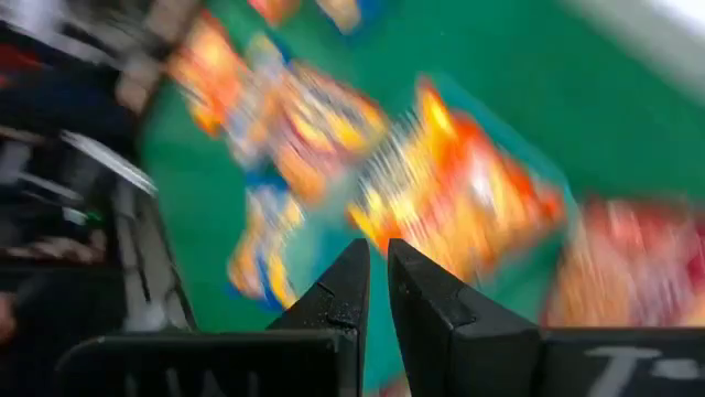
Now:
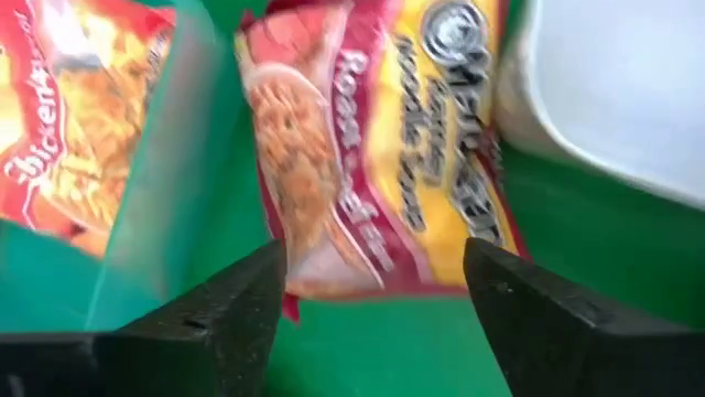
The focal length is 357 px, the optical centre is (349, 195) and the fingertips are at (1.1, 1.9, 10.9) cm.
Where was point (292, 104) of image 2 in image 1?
[607, 292]
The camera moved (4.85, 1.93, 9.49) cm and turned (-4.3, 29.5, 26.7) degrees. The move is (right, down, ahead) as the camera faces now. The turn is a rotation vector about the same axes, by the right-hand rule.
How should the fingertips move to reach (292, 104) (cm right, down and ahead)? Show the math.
In image 1: (607, 292)
Lens distortion: small
Without the rotation = (607, 292) rotated by (4.3, -29.5, -26.7) degrees = (399, 185)
Disparity in x = 399 - 292 = 107 px
Pixels from centre = 399 - 349 = 50 px
Depth = (focal length × move right - pixels from centre × move ahead) / disparity = (357 × 4.85 - 50 × 9.49) / 107 = (1731.45 - 474.5) / 107 = 1256.95 / 107 = 11.7 cm
Right of the camera = (x - centre x) × depth / focal length = (292 - 349) × 11.7 / 357 = -1.9 cm
Down from the camera = (y - centre y) × depth / focal length = (104 - 195) × 11.7 / 357 = -3.0 cm
From the fingertips = (right, down, depth) - fingertips = (-1.9, -3.0, 11.7) - (1.1, 1.9, 10.9) = (-3.0, -4.9, 0.8) cm
Between the fingers? no
